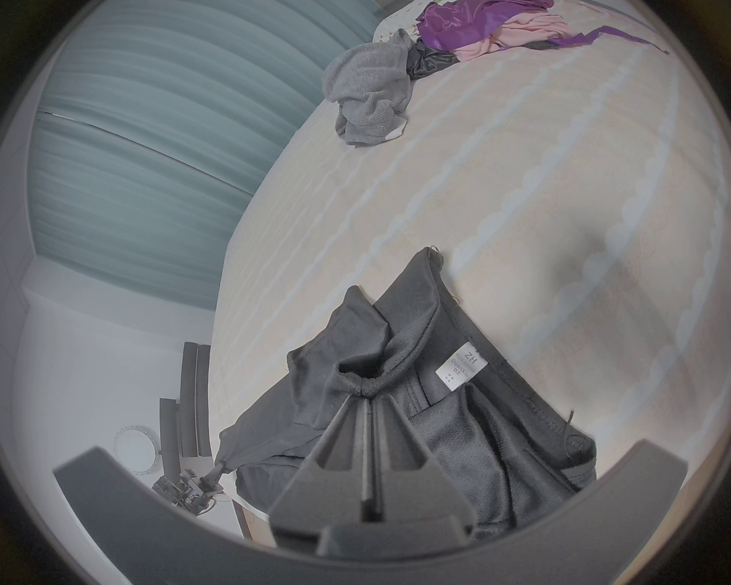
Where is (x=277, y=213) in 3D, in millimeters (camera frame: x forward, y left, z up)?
(507, 248, 223)

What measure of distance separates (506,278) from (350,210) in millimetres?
210

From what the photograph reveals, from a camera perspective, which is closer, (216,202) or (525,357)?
(525,357)

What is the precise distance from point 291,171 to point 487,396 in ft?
2.363

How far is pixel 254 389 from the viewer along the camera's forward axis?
1.105ft

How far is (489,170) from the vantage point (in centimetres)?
13.9

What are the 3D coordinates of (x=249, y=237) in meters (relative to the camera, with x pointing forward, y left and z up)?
(0.701, 0.459, 0.218)

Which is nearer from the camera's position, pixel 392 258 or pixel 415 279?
pixel 415 279

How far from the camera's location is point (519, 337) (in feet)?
0.342

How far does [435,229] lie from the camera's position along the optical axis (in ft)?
0.539

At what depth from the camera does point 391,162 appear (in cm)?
22.8

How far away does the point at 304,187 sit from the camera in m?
0.420

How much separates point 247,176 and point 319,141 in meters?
1.069

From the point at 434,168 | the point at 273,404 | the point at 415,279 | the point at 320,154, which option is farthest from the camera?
the point at 320,154

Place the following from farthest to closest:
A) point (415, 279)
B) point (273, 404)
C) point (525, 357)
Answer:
point (273, 404) > point (415, 279) > point (525, 357)

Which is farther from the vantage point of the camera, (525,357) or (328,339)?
(328,339)

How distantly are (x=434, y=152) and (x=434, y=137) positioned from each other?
28mm

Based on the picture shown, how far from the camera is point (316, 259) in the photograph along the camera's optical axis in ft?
0.935

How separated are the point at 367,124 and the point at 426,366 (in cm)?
30.2

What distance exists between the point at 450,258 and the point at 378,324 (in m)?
0.080

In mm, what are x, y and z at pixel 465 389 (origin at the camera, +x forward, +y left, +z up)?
(104, -60, -58)

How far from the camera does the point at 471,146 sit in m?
0.154

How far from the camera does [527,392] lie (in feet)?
0.291
